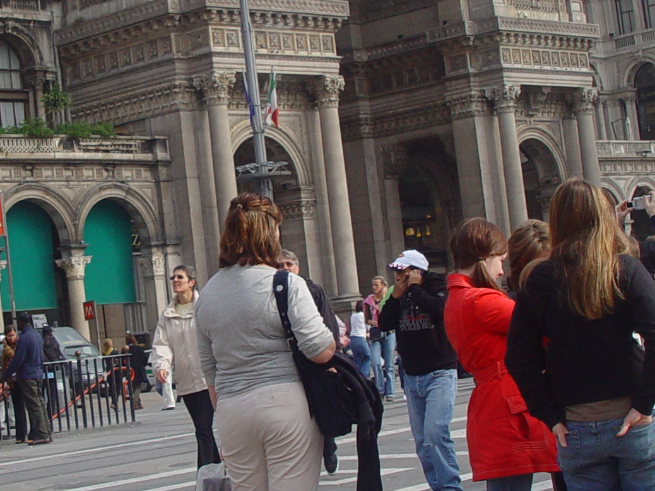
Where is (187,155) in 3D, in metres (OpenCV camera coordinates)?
(-3.77, -2.43, 43.55)

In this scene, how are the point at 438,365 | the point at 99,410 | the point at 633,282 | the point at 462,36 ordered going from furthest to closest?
1. the point at 462,36
2. the point at 99,410
3. the point at 438,365
4. the point at 633,282

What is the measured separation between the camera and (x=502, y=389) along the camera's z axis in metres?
6.90

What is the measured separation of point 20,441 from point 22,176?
18376 millimetres

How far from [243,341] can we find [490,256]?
62.8 inches

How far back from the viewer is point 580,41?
56.1 m

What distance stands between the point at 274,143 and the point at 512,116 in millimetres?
9451

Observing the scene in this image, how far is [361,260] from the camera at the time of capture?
5469 centimetres

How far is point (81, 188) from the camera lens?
42082 millimetres

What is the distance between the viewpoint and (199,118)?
43.8 meters

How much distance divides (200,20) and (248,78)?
613 inches

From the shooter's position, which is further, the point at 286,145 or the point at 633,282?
the point at 286,145

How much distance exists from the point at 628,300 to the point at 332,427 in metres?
1.53

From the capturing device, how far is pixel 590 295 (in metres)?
5.69

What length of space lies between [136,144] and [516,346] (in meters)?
38.3

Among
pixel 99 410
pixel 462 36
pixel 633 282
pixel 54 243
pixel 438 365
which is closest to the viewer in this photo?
pixel 633 282

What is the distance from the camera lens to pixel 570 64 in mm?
55697

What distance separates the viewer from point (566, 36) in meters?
55.5

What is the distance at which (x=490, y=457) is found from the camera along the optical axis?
22.2 feet

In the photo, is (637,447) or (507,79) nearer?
(637,447)

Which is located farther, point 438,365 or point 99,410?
point 99,410

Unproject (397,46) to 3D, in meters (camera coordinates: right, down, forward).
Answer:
(2.36, -6.69, 54.45)

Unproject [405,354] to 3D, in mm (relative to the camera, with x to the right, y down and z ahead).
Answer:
(532, 748, 11320)
